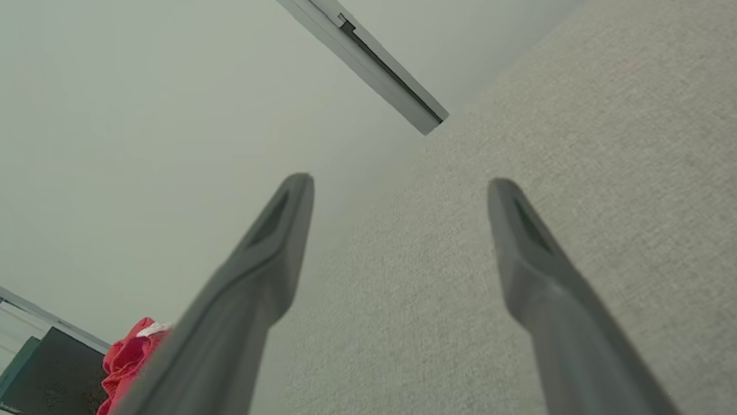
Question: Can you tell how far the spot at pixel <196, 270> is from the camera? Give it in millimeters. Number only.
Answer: 1070

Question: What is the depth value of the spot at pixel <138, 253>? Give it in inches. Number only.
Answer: 41.6

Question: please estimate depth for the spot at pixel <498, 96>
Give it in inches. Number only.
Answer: 16.5

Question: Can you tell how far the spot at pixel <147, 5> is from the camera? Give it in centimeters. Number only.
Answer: 71.7

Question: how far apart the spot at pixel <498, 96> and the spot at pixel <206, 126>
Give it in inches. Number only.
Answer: 23.9

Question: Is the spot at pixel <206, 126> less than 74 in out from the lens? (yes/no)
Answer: yes

